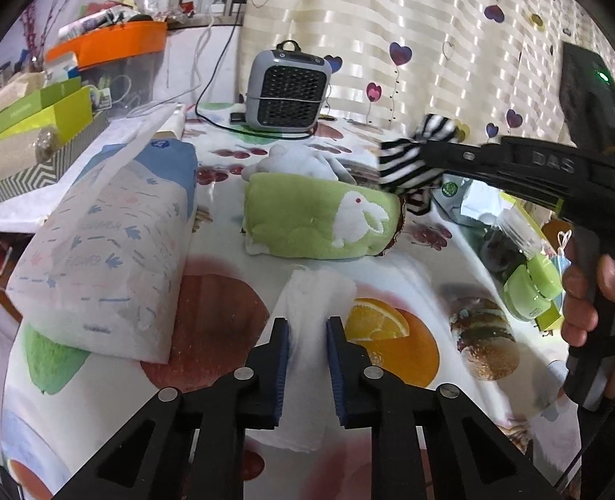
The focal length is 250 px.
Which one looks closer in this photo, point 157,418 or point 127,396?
point 157,418

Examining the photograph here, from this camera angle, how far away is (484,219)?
0.837ft

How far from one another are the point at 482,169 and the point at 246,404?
0.164 meters

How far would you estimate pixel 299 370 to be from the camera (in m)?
0.108

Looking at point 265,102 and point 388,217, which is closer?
point 388,217

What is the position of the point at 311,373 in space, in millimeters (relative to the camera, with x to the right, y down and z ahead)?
(2, 58, 107)

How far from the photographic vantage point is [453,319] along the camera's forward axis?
172 mm

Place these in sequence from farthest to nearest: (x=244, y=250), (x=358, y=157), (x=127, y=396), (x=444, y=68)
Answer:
(x=444, y=68)
(x=358, y=157)
(x=244, y=250)
(x=127, y=396)

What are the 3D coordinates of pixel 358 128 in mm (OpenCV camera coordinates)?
(110, -261, 486)

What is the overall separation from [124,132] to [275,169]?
1.128 feet

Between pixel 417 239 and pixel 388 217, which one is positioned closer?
pixel 388 217

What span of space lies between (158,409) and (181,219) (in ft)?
0.347

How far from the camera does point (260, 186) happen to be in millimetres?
152

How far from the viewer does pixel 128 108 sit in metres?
0.373

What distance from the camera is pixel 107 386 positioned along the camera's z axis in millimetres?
88

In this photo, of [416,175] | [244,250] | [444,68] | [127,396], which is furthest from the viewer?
[444,68]

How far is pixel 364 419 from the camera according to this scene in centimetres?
6.2

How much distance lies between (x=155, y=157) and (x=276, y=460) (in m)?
0.179

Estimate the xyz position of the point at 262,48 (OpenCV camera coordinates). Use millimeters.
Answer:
(-94, -427, 397)

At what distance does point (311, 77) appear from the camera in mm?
297

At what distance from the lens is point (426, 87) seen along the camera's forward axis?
0.493 metres

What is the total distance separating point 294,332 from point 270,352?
0.030 metres

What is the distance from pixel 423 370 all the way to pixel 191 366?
142 millimetres
